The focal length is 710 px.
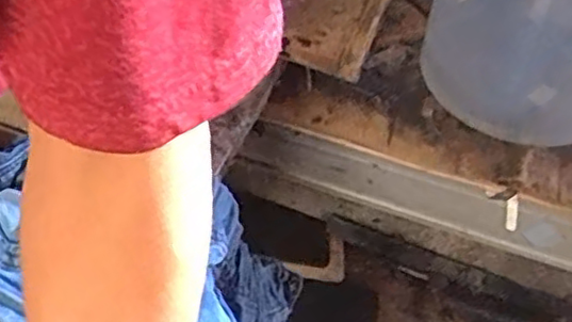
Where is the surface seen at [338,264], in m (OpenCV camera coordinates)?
(0.098, 0.199, 1.373)

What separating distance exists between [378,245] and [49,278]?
112.9 centimetres

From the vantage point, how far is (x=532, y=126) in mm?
588

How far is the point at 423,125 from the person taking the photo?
1.920 feet

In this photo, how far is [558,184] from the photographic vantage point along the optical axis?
21.17 inches

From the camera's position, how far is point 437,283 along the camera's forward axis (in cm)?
137.4

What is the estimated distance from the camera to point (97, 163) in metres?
0.274

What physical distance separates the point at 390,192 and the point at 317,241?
2.598 ft

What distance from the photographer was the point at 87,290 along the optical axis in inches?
11.19

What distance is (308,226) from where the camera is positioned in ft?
4.585

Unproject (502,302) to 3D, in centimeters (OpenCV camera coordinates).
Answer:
(40.6, 26.6, 137.1)

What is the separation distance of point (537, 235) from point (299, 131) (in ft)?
0.694

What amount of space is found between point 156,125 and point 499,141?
38.1cm

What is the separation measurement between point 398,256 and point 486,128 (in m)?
0.817

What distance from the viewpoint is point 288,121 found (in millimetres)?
591

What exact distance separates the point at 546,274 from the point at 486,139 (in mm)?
769

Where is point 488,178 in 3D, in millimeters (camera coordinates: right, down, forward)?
(154, 13, 553)

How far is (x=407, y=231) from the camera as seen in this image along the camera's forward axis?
1351mm
